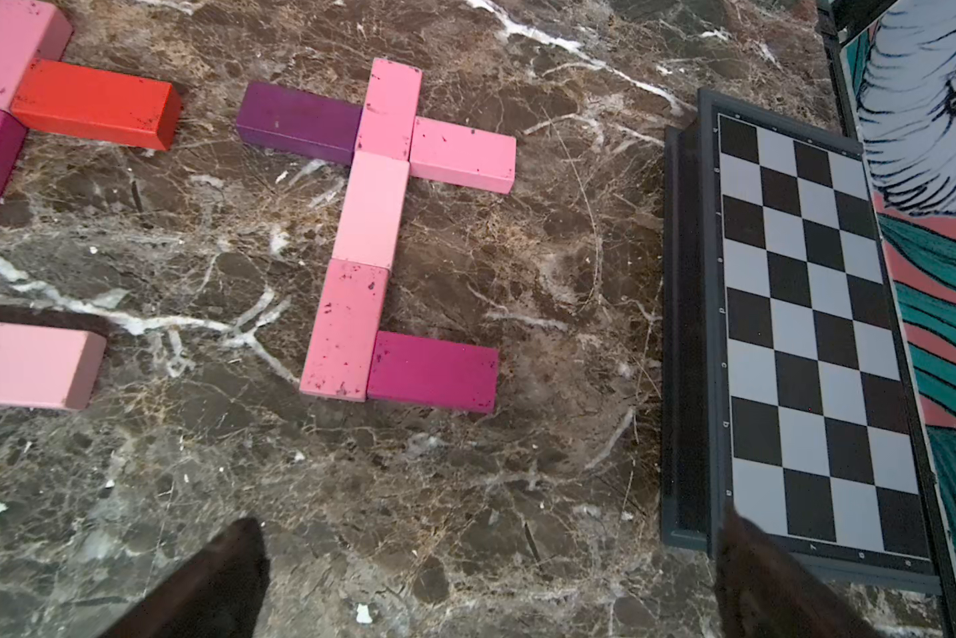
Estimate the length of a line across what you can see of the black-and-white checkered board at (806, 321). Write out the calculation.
True size ≈ 22.6 cm
Edges: (787, 135), (832, 557)
Size in the image = √((832 − 787)² + (557 − 135)²) = 424 px
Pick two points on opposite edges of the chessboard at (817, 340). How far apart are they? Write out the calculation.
True size ≈ 13.8 cm
Edges: (664, 340), (903, 341)
Size in the image = √((903 − 664)² + (341 − 340)²) = 239 px
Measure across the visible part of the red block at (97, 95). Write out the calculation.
True size ≈ 3.2 cm
Edges: (89, 138), (102, 71)
Size in the image = √((102 − 89)² + (138 − 71)²) = 68 px
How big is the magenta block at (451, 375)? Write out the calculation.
True size ≈ 6.0 cm
Edges: (371, 363), (496, 382)
Size in the image = √((496 − 371)² + (382 − 363)²) = 126 px
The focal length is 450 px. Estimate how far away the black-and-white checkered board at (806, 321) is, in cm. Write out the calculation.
Depth = focal length × true size / size in the image = 450 × 22.6 / 424 = 24.0 cm
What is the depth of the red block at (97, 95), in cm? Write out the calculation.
Depth = focal length × true size / size in the image = 450 × 3.2 / 68 = 21.2 cm
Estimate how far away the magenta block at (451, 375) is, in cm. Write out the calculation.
Depth = focal length × true size / size in the image = 450 × 6.0 / 126 = 21.4 cm
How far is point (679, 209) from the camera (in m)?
0.287
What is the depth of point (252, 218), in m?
0.231
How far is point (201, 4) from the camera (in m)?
0.261
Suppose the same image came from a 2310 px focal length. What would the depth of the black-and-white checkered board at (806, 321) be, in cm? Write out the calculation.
Depth = focal length × true size / size in the image = 2310 × 22.6 / 424 = 123.1 cm
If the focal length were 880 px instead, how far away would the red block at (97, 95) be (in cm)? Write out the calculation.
Depth = focal length × true size / size in the image = 880 × 3.2 / 68 = 41.4 cm
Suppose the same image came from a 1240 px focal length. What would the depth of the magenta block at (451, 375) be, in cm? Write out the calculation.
Depth = focal length × true size / size in the image = 1240 × 6.0 / 126 = 59.0 cm
